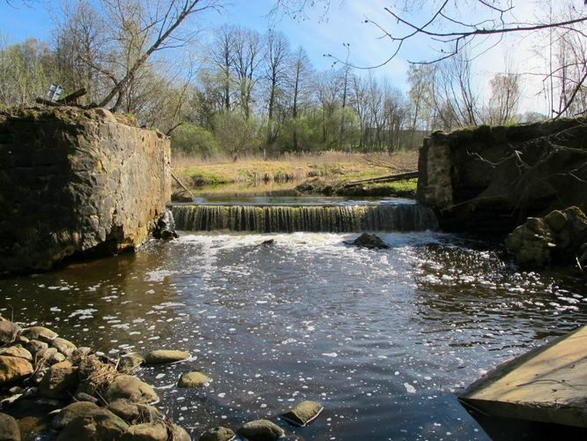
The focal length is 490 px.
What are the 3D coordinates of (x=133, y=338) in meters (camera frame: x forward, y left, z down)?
(5.21, 1.71, 1.26)

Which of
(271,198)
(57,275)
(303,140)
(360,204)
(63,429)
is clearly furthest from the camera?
(303,140)

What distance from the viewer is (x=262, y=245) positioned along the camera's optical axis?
432 inches

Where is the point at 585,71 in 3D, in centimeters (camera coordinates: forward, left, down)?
(252, -151, -77)

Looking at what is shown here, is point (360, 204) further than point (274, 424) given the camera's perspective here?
Yes

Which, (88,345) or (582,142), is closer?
(88,345)

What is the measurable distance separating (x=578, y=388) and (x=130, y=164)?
8406 mm

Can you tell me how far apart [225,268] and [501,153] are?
810 cm

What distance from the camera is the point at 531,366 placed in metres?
3.91

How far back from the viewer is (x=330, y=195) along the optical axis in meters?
20.9

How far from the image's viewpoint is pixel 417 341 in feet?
16.7

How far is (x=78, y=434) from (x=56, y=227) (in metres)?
5.54

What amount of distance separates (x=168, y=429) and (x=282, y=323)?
2.58 m

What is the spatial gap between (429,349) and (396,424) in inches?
60.2

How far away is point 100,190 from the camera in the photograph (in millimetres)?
8289

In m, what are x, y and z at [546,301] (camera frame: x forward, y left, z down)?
(6.56, -3.41, 1.09)

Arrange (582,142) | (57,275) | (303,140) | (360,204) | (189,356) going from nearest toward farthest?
(189,356) < (57,275) < (582,142) < (360,204) < (303,140)

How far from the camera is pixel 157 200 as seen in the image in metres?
11.7

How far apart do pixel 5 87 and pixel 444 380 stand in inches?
818

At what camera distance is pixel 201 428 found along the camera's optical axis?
346 centimetres

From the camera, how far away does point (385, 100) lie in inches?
1817

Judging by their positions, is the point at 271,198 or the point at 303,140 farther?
the point at 303,140

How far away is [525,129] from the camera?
1242 cm
